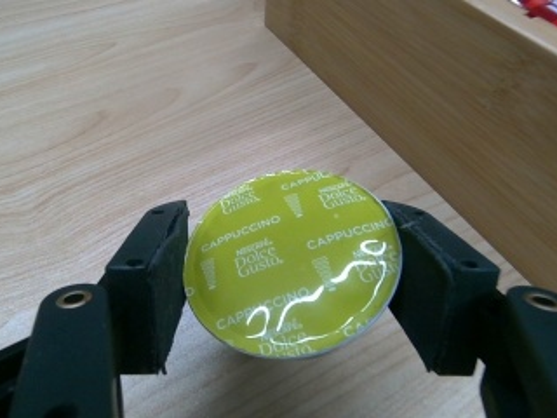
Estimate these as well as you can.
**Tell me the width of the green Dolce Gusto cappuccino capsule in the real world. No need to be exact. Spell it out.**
forty-five millimetres

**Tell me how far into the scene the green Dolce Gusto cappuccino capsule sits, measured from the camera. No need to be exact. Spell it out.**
seventy-six millimetres

